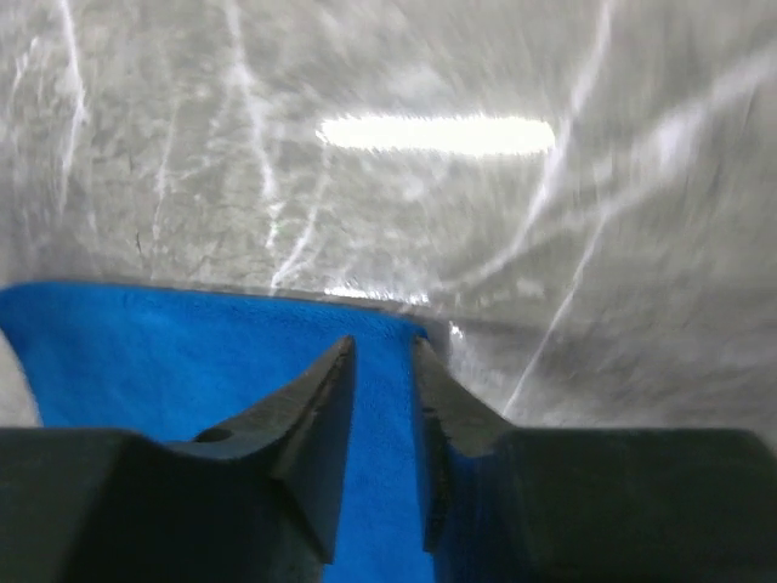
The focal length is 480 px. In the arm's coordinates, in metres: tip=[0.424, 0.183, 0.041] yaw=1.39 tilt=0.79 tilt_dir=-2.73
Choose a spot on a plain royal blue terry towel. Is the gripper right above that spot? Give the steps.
Plain royal blue terry towel: at (160, 363)
Where the gripper would land: (423, 323)
Offset right in the image ~ -0.150 m
Offset up in the image ~ -0.044 m
Image right, in the arm's axes = (cos(yaw), sin(yaw)) = (cos(1.39), sin(1.39)) = (0.180, 0.984)
Image up, in the arm's axes = (-sin(yaw), cos(yaw)) = (-0.984, 0.180)
Move = offset right * image right + offset up * image up = -0.150 * (0.180, 0.984) + (-0.044) * (-0.984, 0.180) = (0.016, -0.156) m
Goal = tip + move = (0.424, 0.183) + (0.016, -0.156) = (0.440, 0.027) m
Length of the move = sqrt(0.016**2 + (-0.156)**2) = 0.157 m
Lined up (within 0.02 m)? 0.157 >= 0.02, so no
